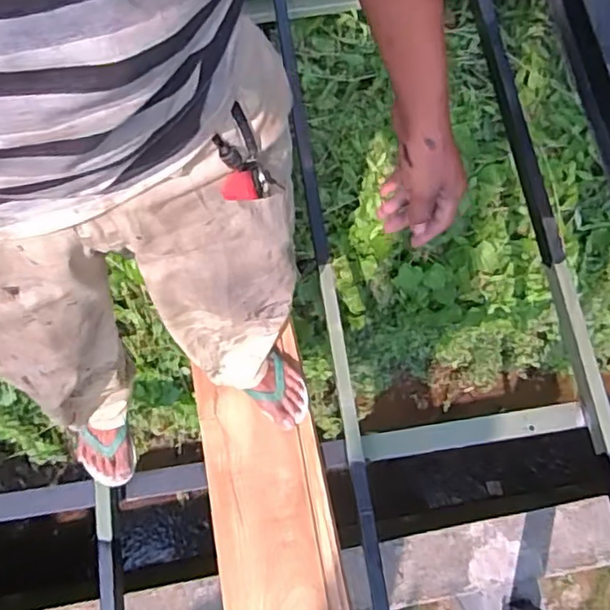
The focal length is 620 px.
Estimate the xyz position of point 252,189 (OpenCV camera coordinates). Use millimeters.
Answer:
(-49, -107, 579)

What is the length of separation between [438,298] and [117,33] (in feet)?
5.82

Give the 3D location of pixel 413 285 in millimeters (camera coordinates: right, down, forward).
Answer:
(332, -59, 1917)

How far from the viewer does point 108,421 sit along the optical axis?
1.15 meters

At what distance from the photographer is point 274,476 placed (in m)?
1.22

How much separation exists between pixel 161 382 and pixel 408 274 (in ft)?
2.66

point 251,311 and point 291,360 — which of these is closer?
point 251,311

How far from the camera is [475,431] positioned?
4.470 ft

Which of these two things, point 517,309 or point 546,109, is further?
point 517,309

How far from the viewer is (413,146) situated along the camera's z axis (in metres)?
0.57

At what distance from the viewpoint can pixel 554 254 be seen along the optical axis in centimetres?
133.8

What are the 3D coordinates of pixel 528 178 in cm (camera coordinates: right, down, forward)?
(50.3, -28.6, 140.4)

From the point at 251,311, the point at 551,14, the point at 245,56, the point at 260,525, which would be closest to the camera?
the point at 245,56

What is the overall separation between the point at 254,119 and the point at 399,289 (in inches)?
57.27

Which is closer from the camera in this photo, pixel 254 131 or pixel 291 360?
pixel 254 131

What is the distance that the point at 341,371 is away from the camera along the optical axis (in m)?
1.26

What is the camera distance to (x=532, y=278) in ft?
6.56

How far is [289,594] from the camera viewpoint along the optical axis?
1.16 metres

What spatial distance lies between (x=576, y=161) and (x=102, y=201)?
1660mm

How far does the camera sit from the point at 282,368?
124.6 centimetres

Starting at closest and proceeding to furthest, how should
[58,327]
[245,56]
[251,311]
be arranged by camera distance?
[245,56]
[58,327]
[251,311]

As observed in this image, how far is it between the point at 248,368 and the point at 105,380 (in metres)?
0.26

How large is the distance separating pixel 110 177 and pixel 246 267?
30.2 cm
